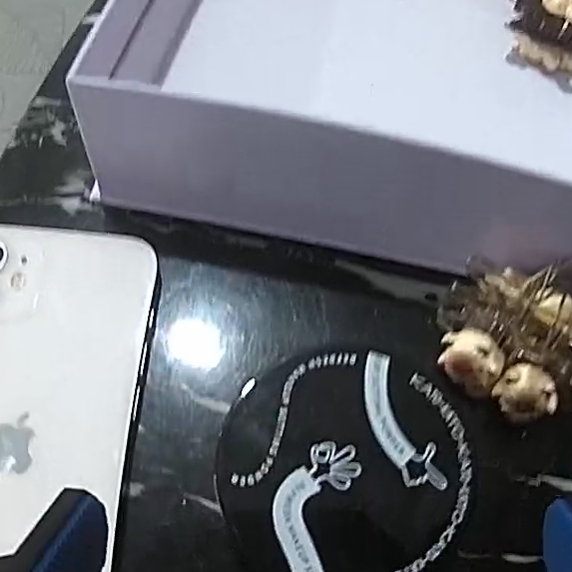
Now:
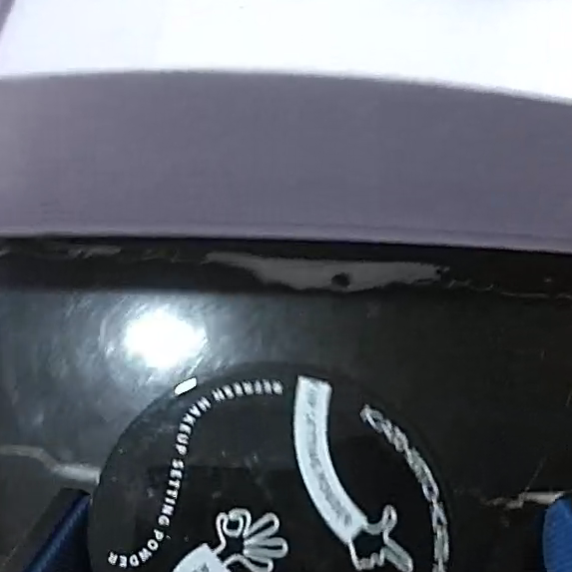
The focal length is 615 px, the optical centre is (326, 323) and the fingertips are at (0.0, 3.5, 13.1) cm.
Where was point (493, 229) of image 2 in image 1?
[546, 280]
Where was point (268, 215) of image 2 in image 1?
[382, 241]
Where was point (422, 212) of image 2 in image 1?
[495, 259]
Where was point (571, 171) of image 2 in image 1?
out of view
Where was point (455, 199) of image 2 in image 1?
[524, 251]
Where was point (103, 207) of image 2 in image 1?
[260, 211]
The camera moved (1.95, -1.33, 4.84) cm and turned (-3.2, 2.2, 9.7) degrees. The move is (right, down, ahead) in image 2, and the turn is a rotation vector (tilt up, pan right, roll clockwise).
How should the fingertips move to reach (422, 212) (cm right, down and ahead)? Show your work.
Match in image 1: (495, 259)
Lens distortion: too large to triangulate
Depth: about 13.7 cm
Right of the camera = (x - centre x) * depth / focal length = (422 - 326) * 13.7 / 615 = 2.1 cm
Down from the camera = (y - centre y) * depth / focal length = (212 - 323) * 13.7 / 615 = -2.5 cm
From the fingertips = (right, down, depth) - fingertips = (2.1, -2.5, 13.7) - (0.0, 3.5, 13.1) = (2.1, -6.0, 0.6) cm
Would the fingertips close on that exact spot? no
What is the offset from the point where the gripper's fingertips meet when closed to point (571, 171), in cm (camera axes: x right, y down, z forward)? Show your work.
Match in image 1: out of view, so can't triangulate
Depth: about 11.9 cm
Right of the camera: about 5.1 cm
Down from the camera: about -3.2 cm
From the fingertips = (right, down, depth) - fingertips = (5.1, -3.2, 11.9) - (0.0, 3.5, 13.1) = (5.1, -6.7, -1.2) cm
Would the fingertips close on that exact spot? no
